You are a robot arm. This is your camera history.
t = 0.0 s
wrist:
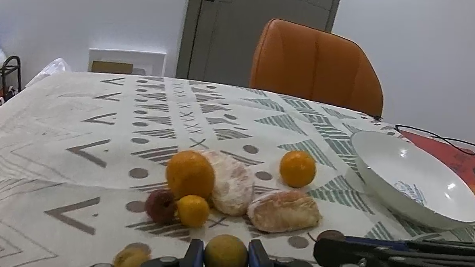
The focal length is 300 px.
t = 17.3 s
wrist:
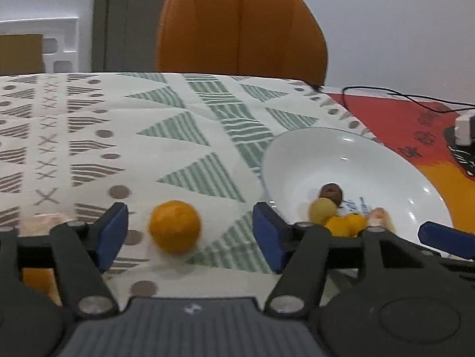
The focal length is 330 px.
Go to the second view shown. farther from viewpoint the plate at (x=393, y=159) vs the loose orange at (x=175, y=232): The plate
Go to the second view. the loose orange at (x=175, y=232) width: 0.039 m
